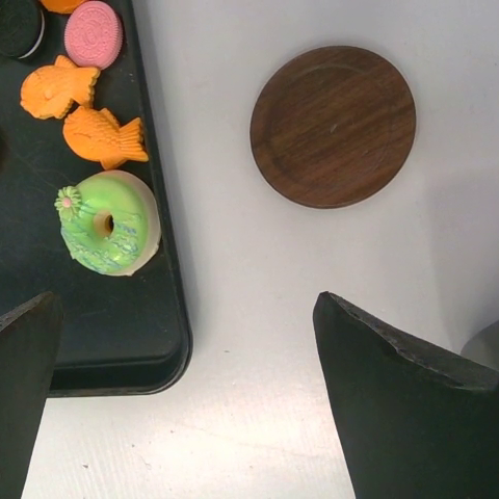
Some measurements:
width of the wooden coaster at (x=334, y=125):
3.5 inches.
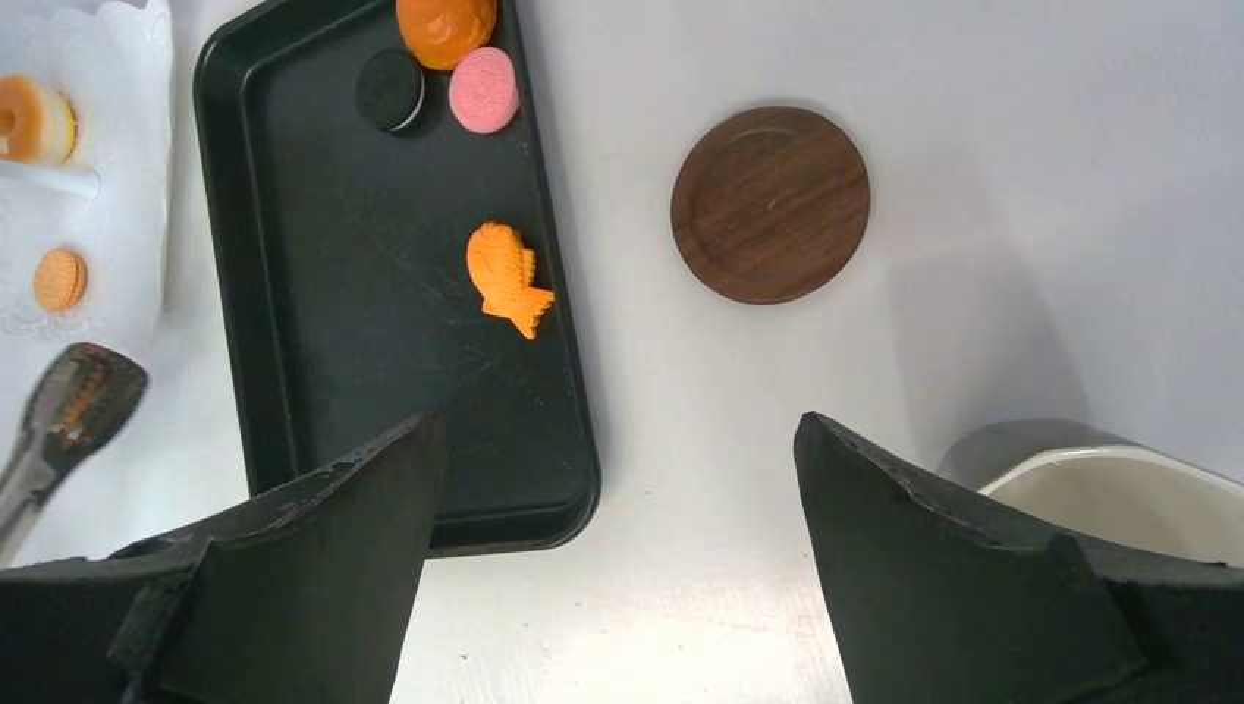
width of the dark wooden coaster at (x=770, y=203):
3.5 inches.
